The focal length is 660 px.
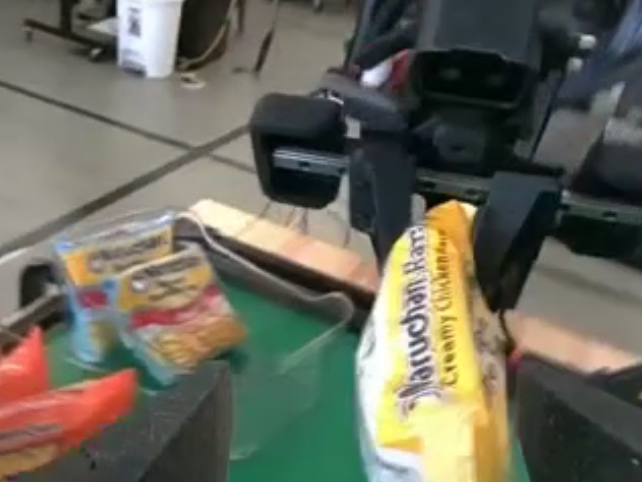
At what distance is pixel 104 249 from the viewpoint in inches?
24.30

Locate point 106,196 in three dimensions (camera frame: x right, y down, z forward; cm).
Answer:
(-88.9, -18.3, 273.1)

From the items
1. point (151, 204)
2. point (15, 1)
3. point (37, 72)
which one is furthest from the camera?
point (15, 1)

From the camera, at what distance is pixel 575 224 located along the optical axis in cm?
31.1

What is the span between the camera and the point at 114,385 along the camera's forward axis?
0.455 m

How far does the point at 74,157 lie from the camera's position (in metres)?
2.985

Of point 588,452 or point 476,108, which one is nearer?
point 588,452

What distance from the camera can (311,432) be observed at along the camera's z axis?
23.58 inches

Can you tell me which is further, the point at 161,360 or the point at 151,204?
the point at 151,204

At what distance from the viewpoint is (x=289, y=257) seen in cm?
86.4

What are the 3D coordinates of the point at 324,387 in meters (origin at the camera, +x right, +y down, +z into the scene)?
(0.003, 0.148, 0.658)

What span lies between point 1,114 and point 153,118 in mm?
743

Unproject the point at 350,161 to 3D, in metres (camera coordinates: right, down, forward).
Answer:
(0.013, -0.036, 0.302)

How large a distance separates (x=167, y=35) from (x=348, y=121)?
4087 mm

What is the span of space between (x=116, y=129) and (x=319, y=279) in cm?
280.1

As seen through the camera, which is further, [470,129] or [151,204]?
[151,204]

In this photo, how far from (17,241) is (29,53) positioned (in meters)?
2.238

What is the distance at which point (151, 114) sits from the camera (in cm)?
360.1

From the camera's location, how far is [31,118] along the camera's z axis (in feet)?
10.780

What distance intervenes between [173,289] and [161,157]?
2.649 meters

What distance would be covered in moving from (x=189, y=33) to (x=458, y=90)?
4350mm

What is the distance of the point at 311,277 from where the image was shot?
84.1 cm

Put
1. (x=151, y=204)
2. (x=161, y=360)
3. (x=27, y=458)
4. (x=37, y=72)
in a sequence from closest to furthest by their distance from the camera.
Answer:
1. (x=27, y=458)
2. (x=161, y=360)
3. (x=151, y=204)
4. (x=37, y=72)
